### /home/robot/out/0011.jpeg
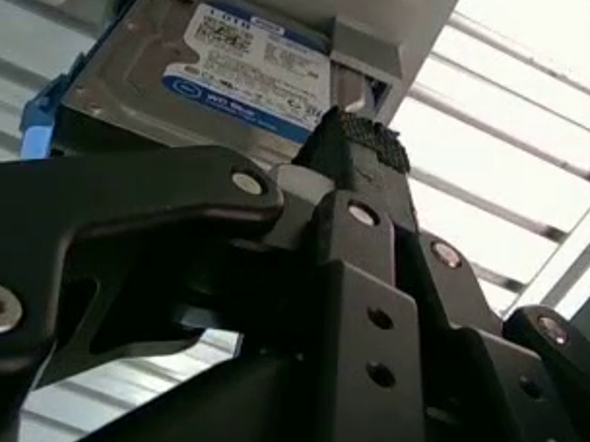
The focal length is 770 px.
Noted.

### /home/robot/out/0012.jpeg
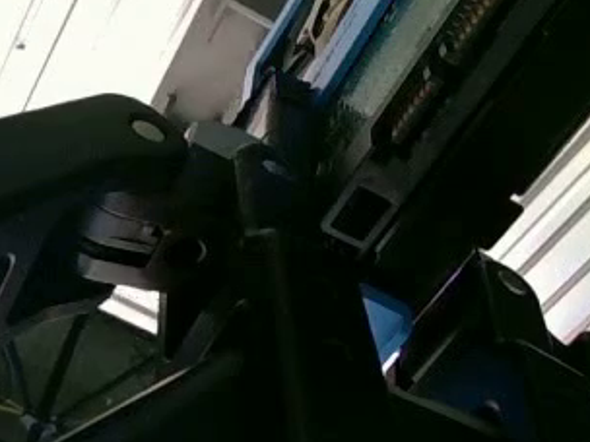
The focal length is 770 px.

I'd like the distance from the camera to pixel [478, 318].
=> It's 12.0 cm away.
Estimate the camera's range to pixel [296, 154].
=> 13.7 cm.
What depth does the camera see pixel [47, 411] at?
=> I'd estimate 147.5 cm.
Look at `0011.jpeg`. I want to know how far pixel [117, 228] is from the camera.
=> The camera is 9.5 cm from pixel [117, 228].
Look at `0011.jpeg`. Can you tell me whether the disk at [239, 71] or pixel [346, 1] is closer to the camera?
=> The disk at [239, 71] is nearer the lens.
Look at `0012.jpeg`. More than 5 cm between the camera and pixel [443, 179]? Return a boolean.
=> true
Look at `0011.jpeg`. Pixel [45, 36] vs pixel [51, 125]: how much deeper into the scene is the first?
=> 15.5 cm behind.
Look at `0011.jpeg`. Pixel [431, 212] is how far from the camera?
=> That's 41.6 cm.
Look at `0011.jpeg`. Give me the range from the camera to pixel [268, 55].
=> Estimated at 30.4 cm.
